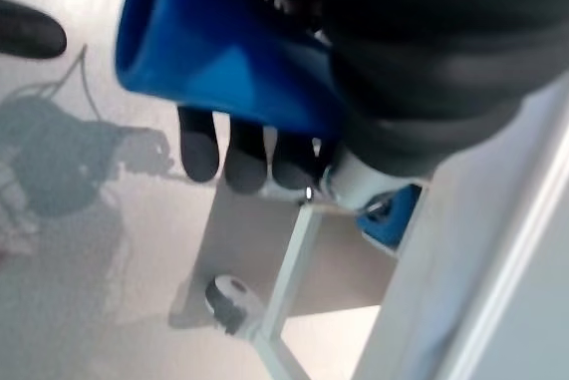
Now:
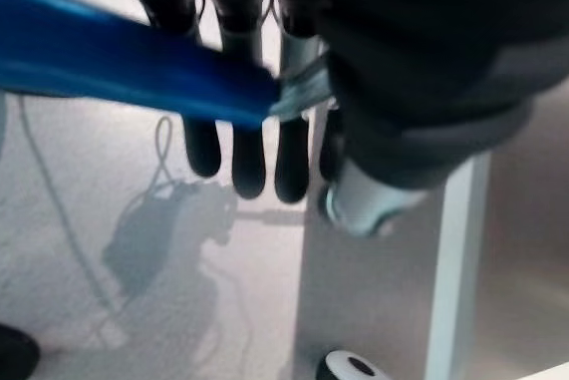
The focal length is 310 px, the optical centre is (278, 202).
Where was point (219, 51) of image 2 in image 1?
moved
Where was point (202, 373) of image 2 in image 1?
[119, 279]
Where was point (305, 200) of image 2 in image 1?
[220, 171]
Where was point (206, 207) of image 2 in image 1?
[137, 161]
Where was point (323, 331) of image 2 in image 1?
[218, 262]
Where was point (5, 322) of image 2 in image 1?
out of view
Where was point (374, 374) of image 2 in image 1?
[246, 292]
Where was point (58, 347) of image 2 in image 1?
[4, 250]
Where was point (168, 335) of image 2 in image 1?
[95, 251]
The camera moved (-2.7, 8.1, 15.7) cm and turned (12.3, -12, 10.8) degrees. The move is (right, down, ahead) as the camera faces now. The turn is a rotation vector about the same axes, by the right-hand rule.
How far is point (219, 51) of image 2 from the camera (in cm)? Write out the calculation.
Match in image 1: it moved, so can't triangulate
Depth by eye ≈ 11.1 cm
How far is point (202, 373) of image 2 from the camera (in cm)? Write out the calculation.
Match in image 1: (119, 279)
Lens distortion: small
Corrected for the turn = (119, 279) rotated by (-12.3, 12, -10.8) degrees = (207, 369)
Shift in x = 207 - 202 = 5 px, too small to triangulate
Depth by eye ≈ 45.3 cm
